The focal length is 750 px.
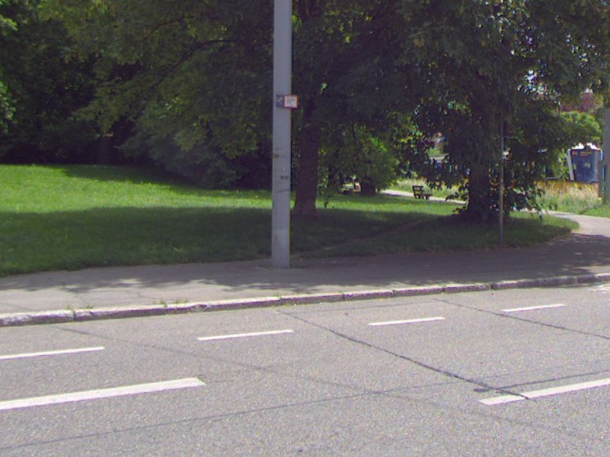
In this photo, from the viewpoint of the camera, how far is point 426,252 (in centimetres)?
1406

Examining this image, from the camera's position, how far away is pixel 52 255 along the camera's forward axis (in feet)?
38.8

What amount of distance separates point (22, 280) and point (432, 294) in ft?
18.0

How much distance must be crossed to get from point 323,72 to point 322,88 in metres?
0.35

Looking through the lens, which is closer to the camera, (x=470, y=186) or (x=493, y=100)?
(x=493, y=100)

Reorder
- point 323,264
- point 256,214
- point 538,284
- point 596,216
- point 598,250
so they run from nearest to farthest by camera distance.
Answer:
point 538,284, point 323,264, point 598,250, point 256,214, point 596,216

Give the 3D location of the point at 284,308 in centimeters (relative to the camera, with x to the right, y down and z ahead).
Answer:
(-24, 91, 905)

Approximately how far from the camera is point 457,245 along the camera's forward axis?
15.2 m

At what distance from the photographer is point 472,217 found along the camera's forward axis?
19.2 meters

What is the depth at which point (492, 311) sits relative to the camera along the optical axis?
891 centimetres

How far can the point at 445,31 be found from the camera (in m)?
11.9

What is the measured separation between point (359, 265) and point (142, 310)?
418 centimetres

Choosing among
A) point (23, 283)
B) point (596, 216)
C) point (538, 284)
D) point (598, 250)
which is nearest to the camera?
point (23, 283)

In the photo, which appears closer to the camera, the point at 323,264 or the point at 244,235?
the point at 323,264

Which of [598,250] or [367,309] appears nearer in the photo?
[367,309]

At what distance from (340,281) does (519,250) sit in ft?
17.9

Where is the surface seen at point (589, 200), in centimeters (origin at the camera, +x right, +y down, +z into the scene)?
(1189, -114, 3078)

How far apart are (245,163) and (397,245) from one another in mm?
21037

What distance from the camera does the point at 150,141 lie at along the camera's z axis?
37746 mm

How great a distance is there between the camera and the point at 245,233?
15.4 m

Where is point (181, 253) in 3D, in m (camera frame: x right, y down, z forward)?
(-2.06, 0.40, 12.74)

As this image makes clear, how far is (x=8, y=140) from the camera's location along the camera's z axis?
148 feet

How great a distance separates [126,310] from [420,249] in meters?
6.93
